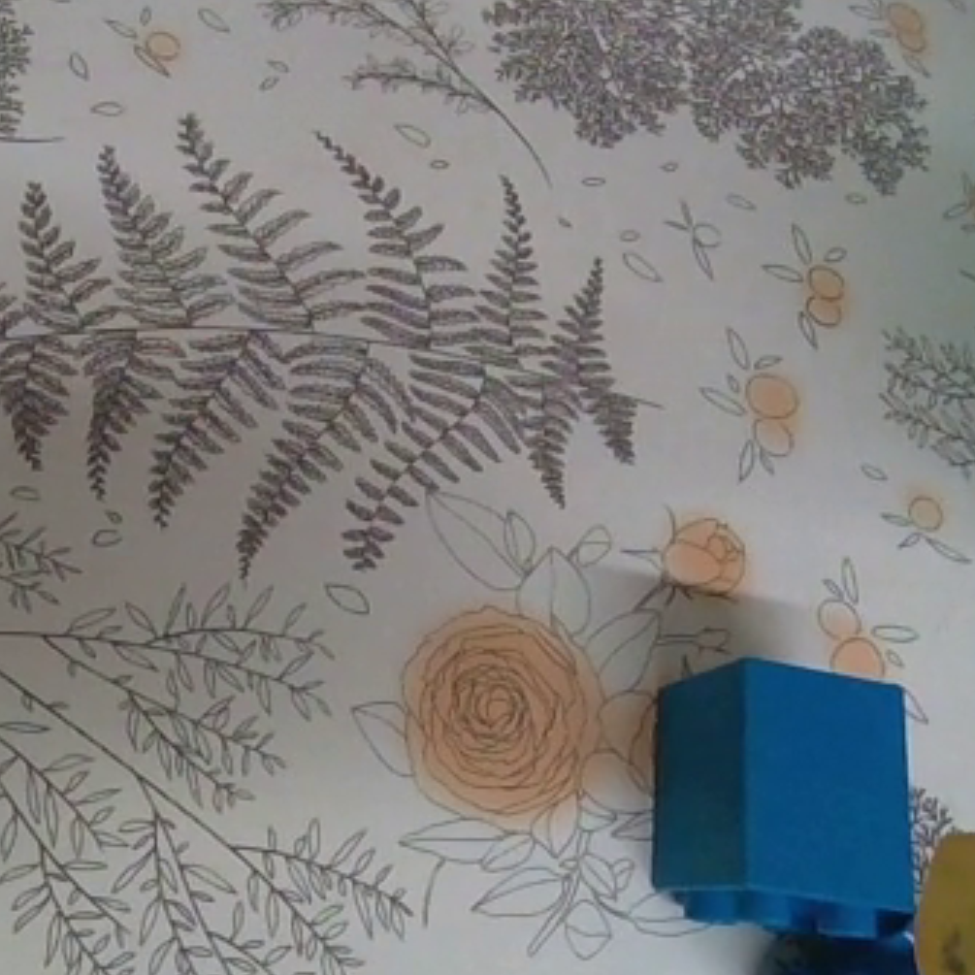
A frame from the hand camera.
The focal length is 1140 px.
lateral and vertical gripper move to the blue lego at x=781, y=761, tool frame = 74 mm right / 53 mm down
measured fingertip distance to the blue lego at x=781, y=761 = 122 mm
